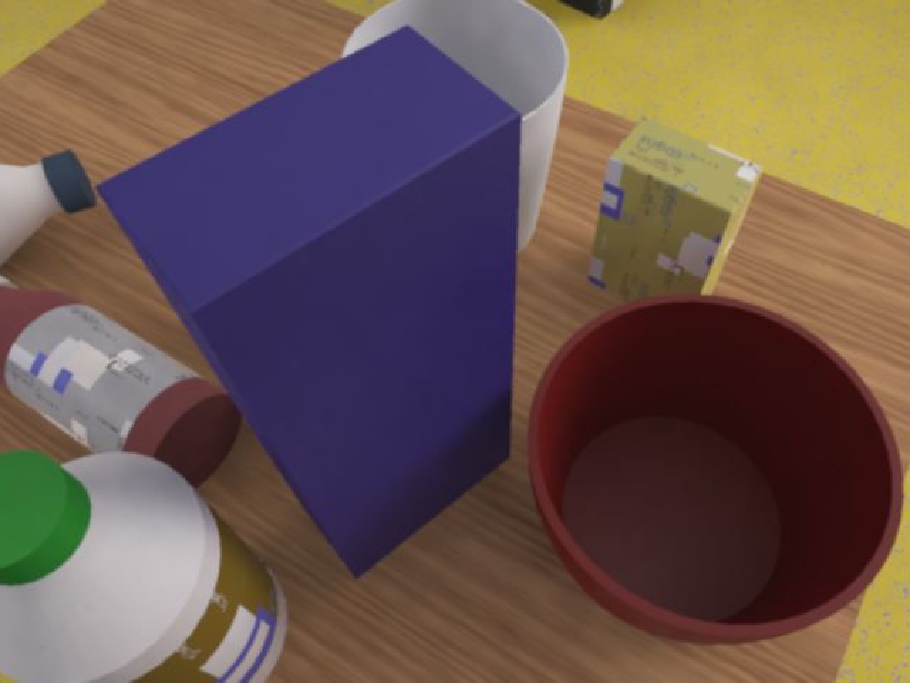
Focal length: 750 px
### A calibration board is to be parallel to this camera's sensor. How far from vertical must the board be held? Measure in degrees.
58

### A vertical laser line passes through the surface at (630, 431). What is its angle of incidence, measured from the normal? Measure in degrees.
0

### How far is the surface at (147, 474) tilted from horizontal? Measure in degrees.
54

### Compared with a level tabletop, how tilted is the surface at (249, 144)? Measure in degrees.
0

